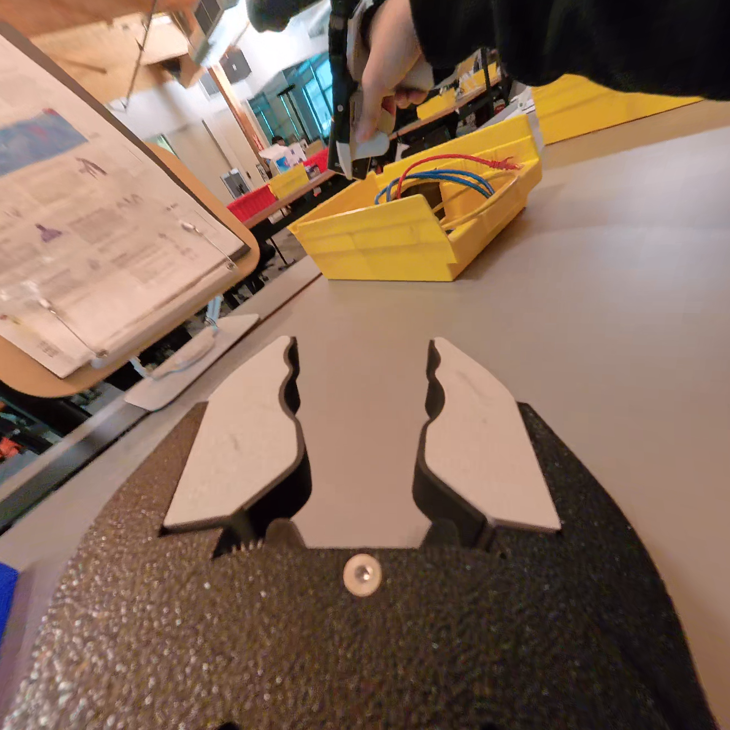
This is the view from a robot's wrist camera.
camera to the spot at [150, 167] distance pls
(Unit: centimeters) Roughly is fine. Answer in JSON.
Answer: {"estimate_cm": 44}
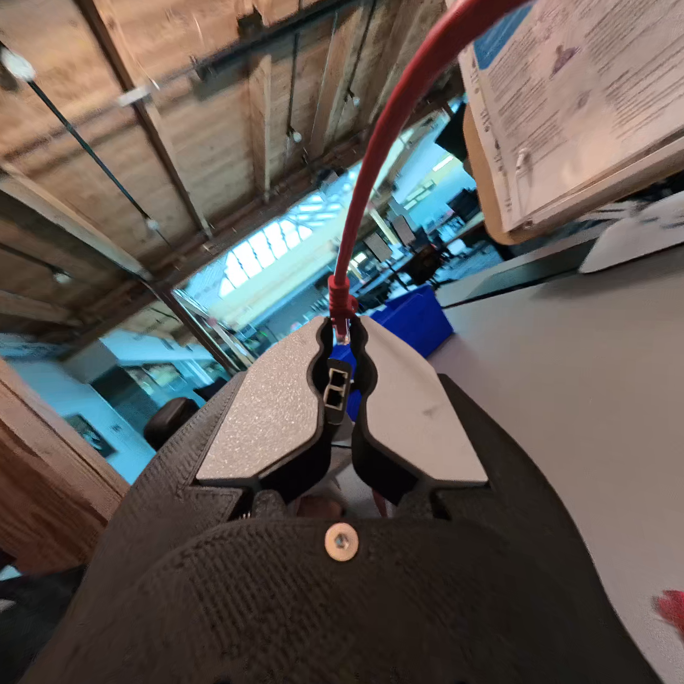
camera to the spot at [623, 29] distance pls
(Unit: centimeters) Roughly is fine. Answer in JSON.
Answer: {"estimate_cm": 26}
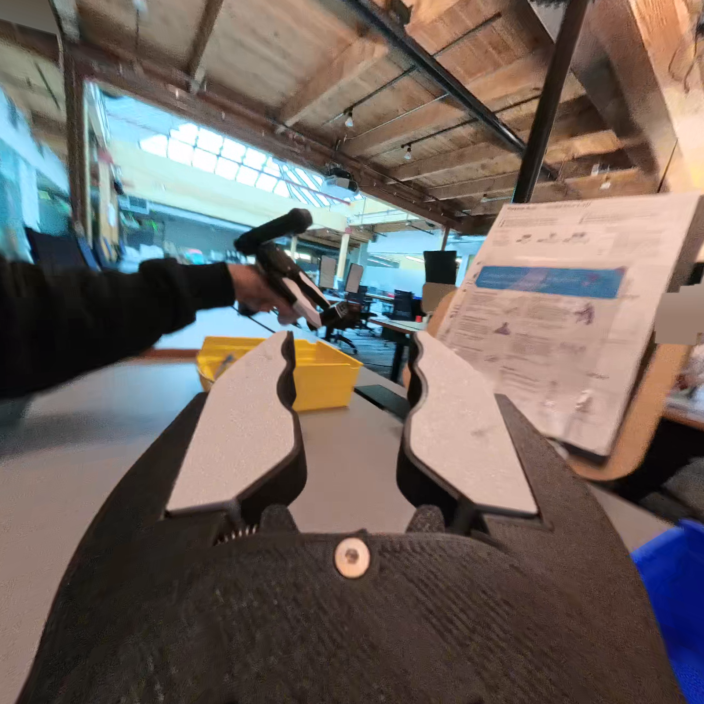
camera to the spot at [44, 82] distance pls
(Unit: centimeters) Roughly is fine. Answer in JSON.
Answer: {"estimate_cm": 412}
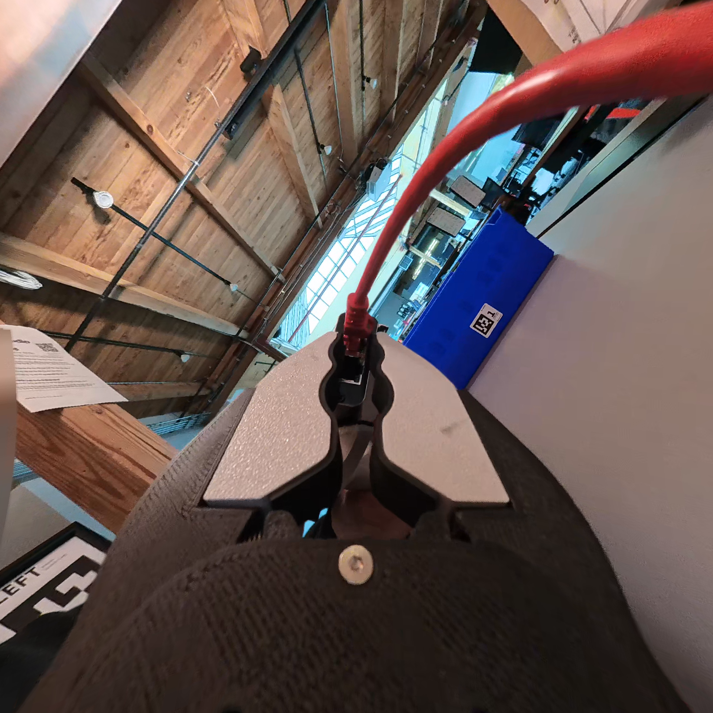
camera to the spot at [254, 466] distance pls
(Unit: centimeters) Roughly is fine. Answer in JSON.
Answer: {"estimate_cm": 7}
